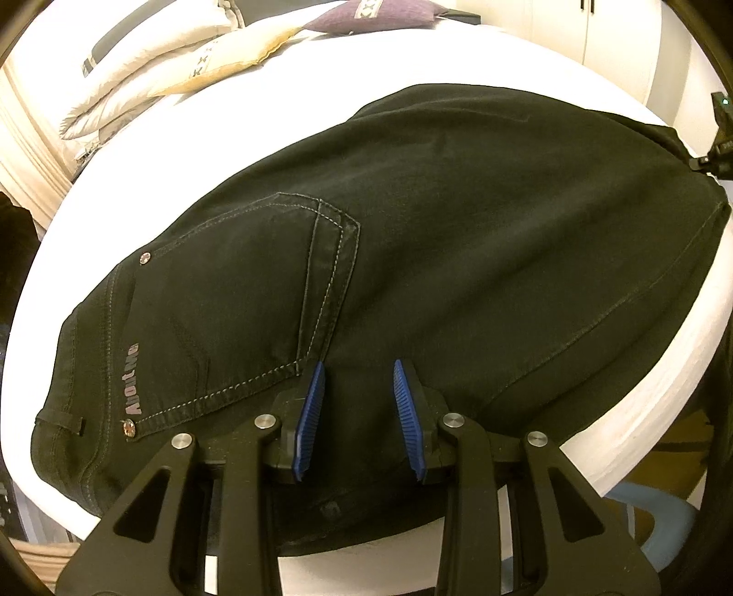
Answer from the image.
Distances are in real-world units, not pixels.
what is distance between point 351,206 and point 230,459
Use a full sentence. Answer: As the crow flies, point 351,206 to point 230,459 is 5 inches.
Please report the distance between the lens and point 280,426. Use a full sentence. Answer: The distance between the lens and point 280,426 is 3 inches.
Relative to the camera, is point 238,197 farther off than point 351,206? Answer: yes
Which has the larger distance to the camera, point 581,364 or point 230,459? Use a full sentence. Answer: Comparing point 581,364 with point 230,459, the object at greater depth is point 581,364.
Estimate the distance between the camera and point 328,272. Use a full sentence. Answer: The depth of point 328,272 is 5 inches.
What is the distance between the camera and point 165,186? Use a full sentence. Answer: Measured from the camera, point 165,186 is 14 inches away.
Tell me the distance between point 280,426 and point 165,186. Use a full sentence. Answer: The real-world distance between point 280,426 and point 165,186 is approximately 19 inches.
